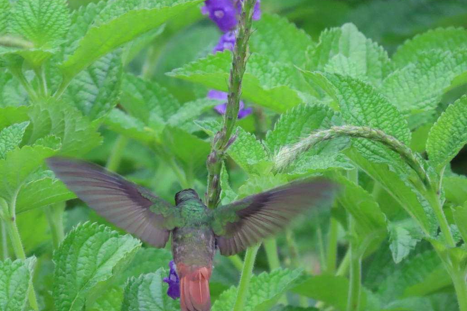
* **viewer distance to the point at (281, 94):** 45.4 cm
* **range to the green leaf at pixel (129, 21):** 43.1 cm
* **measured depth of the plant stem at pixel (244, 284):** 40.3 cm
* **extra depth of the point at (102, 74) over the point at (148, 211):** 7.5 cm
